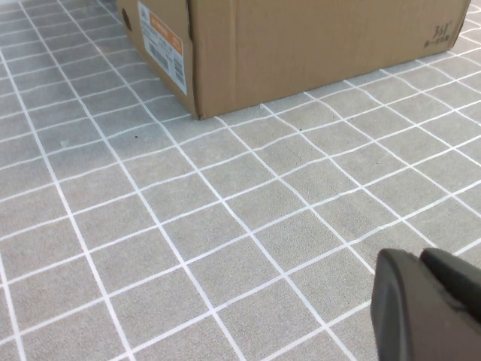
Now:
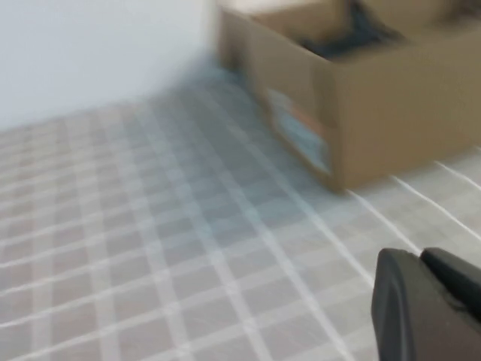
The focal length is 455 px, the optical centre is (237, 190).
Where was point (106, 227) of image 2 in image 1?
out of view
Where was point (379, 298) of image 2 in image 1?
on the gripper
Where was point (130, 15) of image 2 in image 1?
out of view
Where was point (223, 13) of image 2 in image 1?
out of view
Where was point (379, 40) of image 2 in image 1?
out of view
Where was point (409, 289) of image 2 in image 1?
on the gripper
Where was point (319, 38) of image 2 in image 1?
out of view
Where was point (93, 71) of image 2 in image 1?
out of view
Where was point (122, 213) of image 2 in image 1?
out of view
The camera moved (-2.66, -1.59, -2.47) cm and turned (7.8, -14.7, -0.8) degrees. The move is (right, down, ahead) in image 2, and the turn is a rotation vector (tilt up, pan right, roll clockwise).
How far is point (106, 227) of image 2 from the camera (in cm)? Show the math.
In image 1: out of view, so can't triangulate
Estimated depth ≈ 44.8 cm
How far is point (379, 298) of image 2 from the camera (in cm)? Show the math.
In image 1: it moves with the camera, so can't triangulate
Estimated depth ≈ 10.8 cm
